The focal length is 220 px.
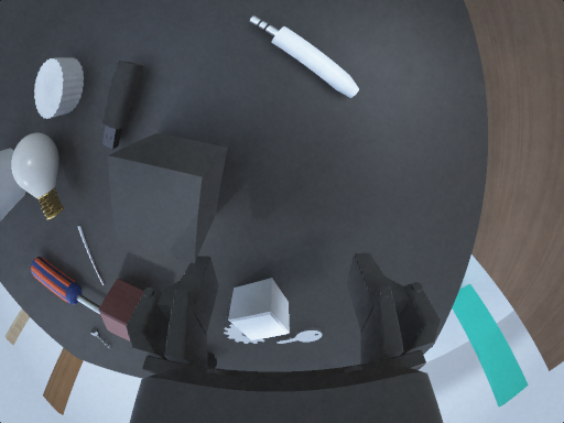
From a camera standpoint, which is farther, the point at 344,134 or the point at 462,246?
the point at 462,246

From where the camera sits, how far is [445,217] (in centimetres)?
12.2

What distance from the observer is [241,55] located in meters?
0.078

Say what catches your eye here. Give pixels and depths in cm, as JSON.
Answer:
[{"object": "key", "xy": [303, 335], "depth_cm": 18.0}, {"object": "plug", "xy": [310, 57], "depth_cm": 7.2}, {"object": "cap", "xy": [69, 91], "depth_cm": 6.5}, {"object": "bulb", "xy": [42, 172], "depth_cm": 7.2}, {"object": "cube", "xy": [120, 306], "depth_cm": 12.9}, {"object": "block", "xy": [260, 310], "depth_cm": 12.1}]

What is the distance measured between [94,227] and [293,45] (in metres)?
0.173

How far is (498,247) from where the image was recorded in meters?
0.264

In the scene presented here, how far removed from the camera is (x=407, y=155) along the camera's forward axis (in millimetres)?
101

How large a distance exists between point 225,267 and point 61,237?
0.167m

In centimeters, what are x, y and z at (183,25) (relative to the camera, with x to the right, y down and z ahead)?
(-4.5, -8.5, 6.7)

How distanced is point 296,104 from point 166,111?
0.062 meters

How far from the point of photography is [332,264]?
0.138m

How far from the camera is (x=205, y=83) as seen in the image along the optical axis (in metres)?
0.083

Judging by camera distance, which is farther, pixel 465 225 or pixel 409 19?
pixel 465 225

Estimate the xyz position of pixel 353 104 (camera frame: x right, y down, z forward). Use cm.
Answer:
(3.3, -5.0, 8.9)

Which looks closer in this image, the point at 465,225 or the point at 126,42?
the point at 126,42

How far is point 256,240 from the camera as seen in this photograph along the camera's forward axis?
0.416 feet

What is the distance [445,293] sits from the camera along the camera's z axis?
0.169 m

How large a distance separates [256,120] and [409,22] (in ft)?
0.308
